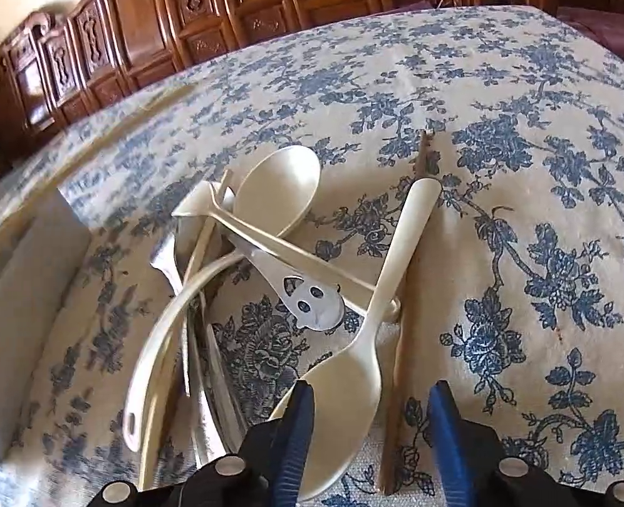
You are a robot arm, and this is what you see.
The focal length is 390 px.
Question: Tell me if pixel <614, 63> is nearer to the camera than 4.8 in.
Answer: no

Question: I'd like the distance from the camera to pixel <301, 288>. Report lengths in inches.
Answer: 6 in.

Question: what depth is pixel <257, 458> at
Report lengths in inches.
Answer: The depth is 3 in.

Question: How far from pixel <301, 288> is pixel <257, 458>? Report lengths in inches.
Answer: About 3 in apart.

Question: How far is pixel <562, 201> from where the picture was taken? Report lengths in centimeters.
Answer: Approximately 16 cm.

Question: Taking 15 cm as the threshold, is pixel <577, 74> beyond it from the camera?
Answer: yes

